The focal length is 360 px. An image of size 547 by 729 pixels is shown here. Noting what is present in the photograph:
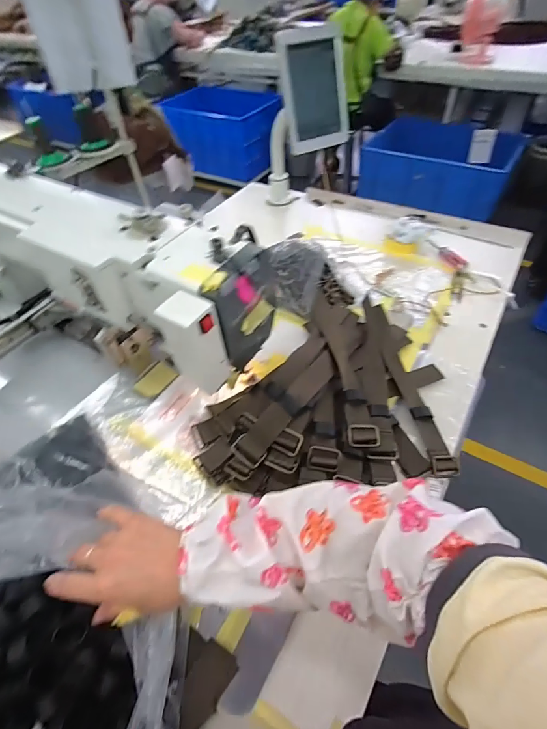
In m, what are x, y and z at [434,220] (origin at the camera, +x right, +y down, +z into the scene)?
(0.420, -0.376, 0.949)

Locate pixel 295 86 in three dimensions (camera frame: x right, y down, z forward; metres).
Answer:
(0.045, -0.578, 0.757)

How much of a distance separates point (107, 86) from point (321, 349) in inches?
39.98

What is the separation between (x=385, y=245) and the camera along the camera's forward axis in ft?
2.914

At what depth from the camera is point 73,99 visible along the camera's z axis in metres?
0.992

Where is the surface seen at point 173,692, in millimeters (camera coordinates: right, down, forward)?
(-95, 313, 347)

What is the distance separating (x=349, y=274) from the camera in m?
0.805

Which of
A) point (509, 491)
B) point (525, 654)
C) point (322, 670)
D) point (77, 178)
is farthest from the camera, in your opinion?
point (509, 491)

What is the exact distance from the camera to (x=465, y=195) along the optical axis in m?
2.174

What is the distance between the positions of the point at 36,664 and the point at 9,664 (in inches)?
0.97

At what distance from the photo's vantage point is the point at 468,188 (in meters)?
2.148

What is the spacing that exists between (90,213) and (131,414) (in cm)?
32.5

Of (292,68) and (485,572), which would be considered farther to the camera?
(292,68)

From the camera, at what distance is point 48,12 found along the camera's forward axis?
87.4 cm

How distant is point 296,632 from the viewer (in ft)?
1.317

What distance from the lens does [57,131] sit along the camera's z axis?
990 millimetres

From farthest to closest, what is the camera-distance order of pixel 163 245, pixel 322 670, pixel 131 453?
pixel 131 453 → pixel 163 245 → pixel 322 670

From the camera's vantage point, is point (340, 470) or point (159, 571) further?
point (340, 470)

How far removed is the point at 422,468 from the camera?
0.512 meters

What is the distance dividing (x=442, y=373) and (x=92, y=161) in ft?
3.614

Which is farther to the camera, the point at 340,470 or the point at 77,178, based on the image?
the point at 77,178

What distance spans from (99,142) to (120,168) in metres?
0.089

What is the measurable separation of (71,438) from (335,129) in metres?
0.843
